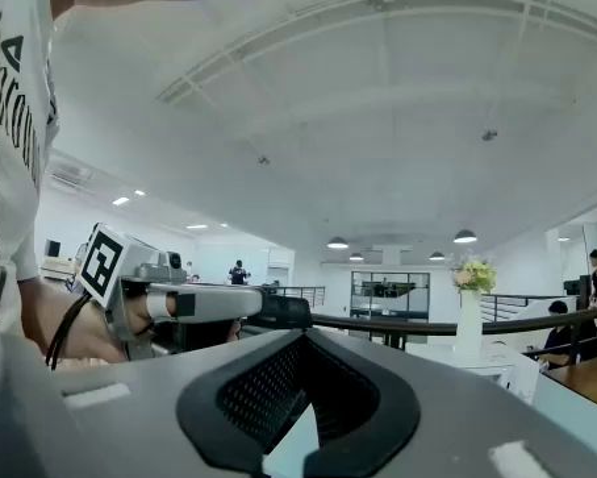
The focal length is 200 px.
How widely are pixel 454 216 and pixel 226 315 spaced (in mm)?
6041

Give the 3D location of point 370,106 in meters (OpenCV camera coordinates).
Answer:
(0.969, -1.827, 2.309)

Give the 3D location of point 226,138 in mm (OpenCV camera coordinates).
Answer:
(-1191, -1633, 2966)

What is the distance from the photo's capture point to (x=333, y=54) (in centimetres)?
170.1

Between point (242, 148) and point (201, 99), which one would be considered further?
point (242, 148)

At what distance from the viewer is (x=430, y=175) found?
335.5 cm

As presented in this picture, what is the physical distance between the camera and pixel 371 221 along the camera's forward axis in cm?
533.5

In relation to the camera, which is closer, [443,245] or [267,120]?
[267,120]

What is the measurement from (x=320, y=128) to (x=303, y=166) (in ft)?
3.13

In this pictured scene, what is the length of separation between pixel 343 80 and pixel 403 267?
626.9 centimetres

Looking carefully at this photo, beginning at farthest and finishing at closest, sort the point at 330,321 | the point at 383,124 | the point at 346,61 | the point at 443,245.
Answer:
the point at 443,245 → the point at 383,124 → the point at 346,61 → the point at 330,321

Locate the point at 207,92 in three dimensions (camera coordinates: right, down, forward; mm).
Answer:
(-1231, -1916, 2145)

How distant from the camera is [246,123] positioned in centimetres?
276.9

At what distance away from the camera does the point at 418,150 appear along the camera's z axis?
2.87m

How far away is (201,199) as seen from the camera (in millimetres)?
3060

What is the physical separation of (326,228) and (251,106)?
4.08 meters

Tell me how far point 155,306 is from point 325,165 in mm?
3794

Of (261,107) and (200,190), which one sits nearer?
(261,107)

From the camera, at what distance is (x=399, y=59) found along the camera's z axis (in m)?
1.59

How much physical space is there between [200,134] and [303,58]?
1832mm

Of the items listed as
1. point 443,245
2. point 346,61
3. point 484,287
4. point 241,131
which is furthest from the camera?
point 443,245

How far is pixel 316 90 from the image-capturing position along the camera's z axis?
86.65 inches

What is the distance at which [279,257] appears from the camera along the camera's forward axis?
243.54 inches
